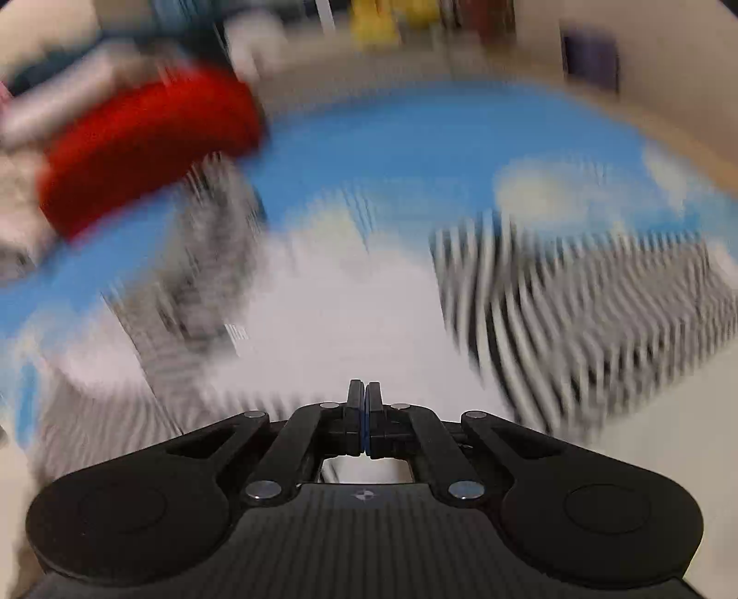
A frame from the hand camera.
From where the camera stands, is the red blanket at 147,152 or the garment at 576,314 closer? The garment.
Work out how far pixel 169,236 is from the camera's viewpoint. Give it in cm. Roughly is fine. 47 centimetres.
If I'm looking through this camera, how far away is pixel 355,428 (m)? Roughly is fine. 0.09 metres.
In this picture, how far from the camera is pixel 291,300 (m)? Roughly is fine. 0.32 metres.
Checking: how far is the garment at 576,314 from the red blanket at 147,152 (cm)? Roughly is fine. 76 centimetres.
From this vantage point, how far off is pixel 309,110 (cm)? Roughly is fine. 87 centimetres.
